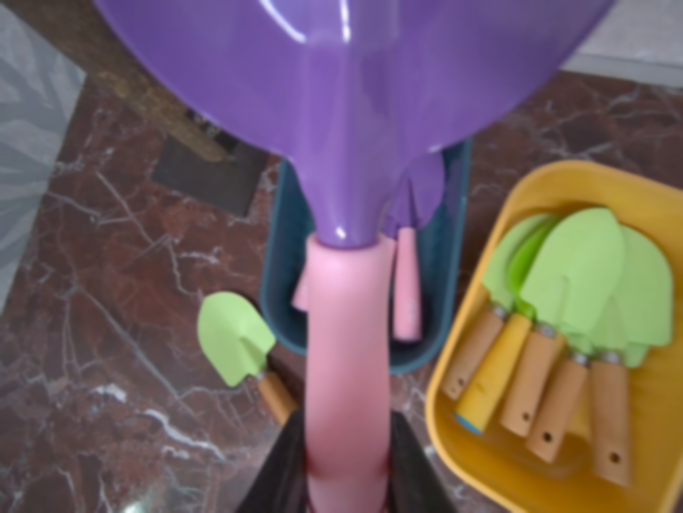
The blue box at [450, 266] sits 9.0 inches from the camera.
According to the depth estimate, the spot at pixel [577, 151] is 11.1 inches from the camera.
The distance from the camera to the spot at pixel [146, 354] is 14.0 inches.
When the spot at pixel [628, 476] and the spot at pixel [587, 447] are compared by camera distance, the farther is the spot at pixel [587, 447].
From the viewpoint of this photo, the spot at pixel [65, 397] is 14.6 inches away.
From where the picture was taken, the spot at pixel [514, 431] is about 9.2 inches away.
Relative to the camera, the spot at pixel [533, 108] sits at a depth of 11.6 inches.
